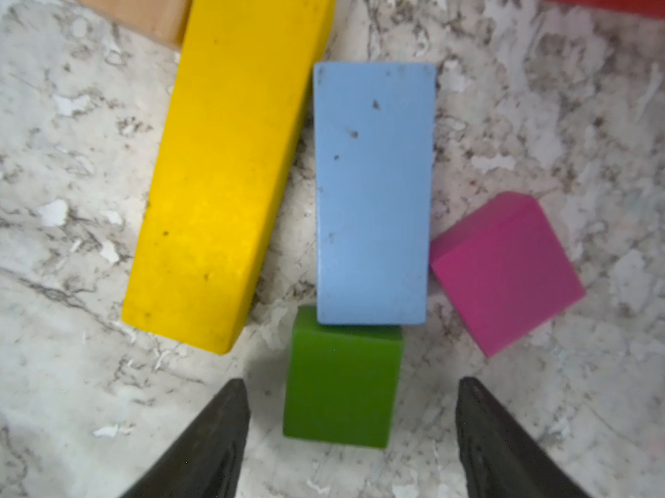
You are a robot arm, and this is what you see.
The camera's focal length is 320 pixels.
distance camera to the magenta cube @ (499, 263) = 7.9 centimetres
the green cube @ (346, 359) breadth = 2.9 centimetres
